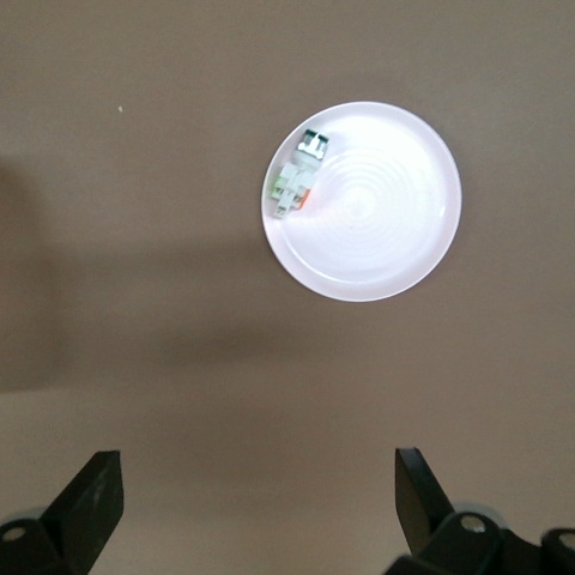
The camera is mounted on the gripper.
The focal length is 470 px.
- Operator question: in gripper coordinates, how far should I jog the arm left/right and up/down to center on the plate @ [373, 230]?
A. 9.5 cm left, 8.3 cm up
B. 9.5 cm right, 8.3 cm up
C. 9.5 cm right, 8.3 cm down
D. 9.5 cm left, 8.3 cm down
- B
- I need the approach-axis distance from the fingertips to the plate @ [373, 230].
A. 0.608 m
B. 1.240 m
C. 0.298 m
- C
